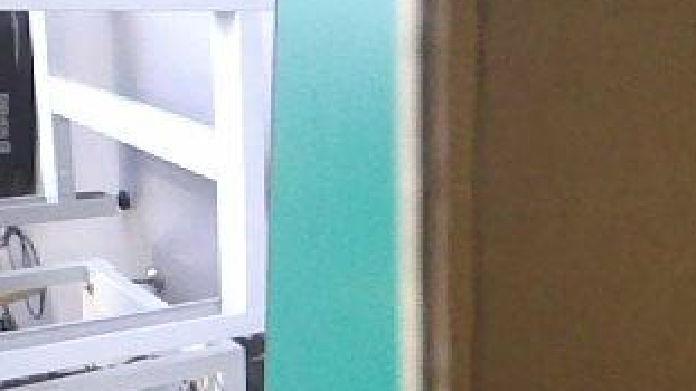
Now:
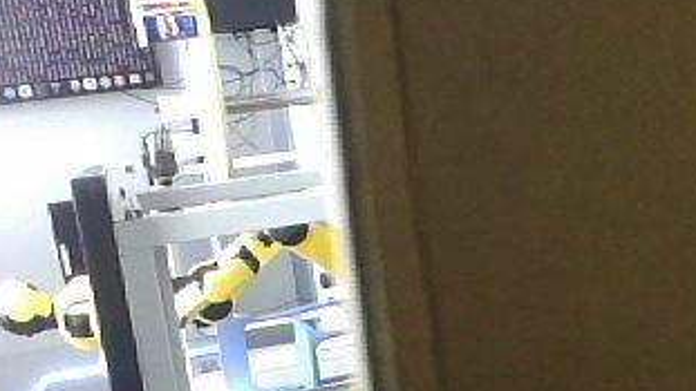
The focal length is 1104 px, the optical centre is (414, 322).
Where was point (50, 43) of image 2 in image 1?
out of view
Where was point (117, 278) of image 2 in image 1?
out of view
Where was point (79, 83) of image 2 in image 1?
out of view
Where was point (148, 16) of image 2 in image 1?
out of view
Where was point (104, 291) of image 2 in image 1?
out of view
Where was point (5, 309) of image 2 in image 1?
out of view
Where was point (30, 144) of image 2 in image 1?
out of view
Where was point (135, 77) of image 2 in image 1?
out of view
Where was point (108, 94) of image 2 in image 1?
out of view
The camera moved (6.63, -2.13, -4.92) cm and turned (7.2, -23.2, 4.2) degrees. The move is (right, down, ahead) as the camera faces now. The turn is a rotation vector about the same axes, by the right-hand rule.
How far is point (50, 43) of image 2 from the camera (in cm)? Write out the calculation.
Match in image 1: out of view, so can't triangulate
Depth by eye ≈ 494.5 cm
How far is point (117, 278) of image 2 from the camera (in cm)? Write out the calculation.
Match in image 1: out of view, so can't triangulate
Depth by eye ≈ 173.0 cm
